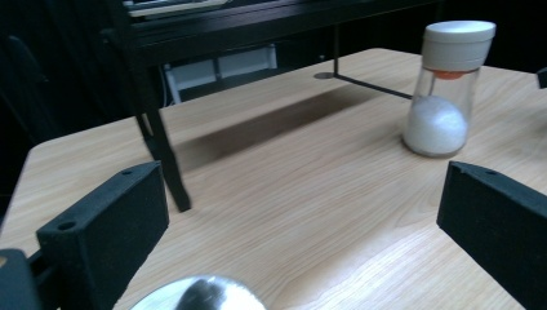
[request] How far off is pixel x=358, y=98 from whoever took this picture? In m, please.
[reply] 0.44 metres.
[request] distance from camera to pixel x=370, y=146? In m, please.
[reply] Approximately 0.32 metres.
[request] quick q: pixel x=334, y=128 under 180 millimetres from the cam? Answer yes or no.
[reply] No
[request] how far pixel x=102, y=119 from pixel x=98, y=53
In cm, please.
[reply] It's about 47 centimetres.
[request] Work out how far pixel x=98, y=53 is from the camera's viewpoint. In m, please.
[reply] 1.88 metres.
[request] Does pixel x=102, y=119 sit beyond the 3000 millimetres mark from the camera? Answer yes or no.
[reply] No
